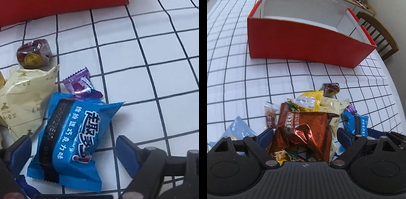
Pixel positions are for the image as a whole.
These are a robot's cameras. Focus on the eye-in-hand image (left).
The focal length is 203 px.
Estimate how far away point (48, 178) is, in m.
0.16
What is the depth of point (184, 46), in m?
0.20
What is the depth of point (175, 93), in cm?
18.0
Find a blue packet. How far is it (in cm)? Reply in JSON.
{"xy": [73, 138], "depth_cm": 14.7}
